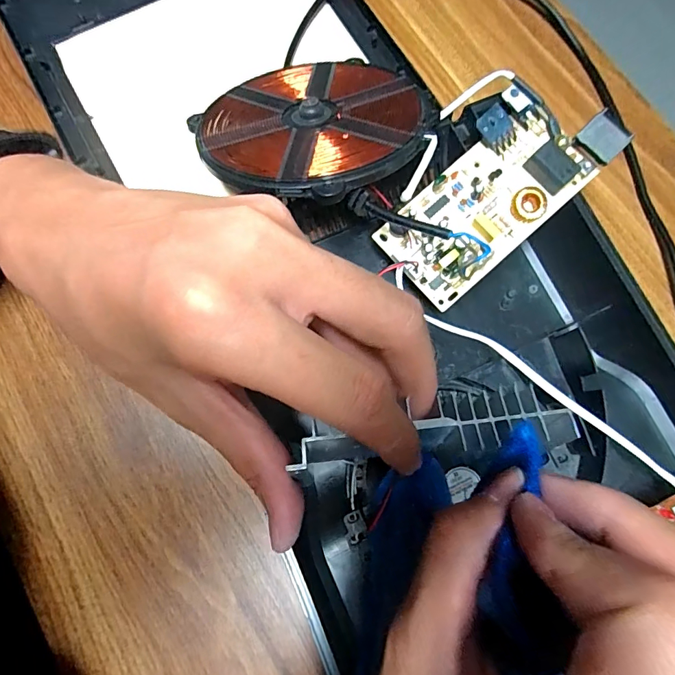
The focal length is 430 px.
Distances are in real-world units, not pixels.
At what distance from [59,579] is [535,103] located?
0.446 m

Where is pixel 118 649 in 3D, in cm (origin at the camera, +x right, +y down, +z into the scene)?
(-13.9, 19.7, 27.0)

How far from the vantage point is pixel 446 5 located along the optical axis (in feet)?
1.261

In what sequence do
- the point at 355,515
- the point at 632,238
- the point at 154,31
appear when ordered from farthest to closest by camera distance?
1. the point at 154,31
2. the point at 632,238
3. the point at 355,515

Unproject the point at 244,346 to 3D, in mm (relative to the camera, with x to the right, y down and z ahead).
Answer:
(-23, 2, 108)

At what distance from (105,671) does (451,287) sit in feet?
1.080

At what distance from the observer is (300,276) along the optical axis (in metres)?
0.119

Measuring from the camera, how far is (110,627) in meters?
0.273

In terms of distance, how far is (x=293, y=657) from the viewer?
0.272 meters

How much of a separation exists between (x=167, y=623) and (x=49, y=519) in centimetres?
10.6

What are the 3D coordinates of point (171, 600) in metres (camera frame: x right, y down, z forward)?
(-0.107, 0.171, 0.277)

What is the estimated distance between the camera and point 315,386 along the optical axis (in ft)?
0.373

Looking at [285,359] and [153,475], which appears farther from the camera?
[153,475]

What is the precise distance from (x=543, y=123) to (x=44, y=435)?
1.336 ft

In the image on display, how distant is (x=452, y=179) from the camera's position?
0.291 meters

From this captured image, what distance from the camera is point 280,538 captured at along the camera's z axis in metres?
0.152

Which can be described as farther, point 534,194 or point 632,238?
point 632,238

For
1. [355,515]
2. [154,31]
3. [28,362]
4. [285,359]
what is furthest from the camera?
[154,31]

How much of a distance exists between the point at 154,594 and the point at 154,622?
0.053 feet

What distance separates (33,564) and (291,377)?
28.9 cm

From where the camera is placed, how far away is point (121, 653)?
0.269m

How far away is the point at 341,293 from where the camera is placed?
4.84 inches
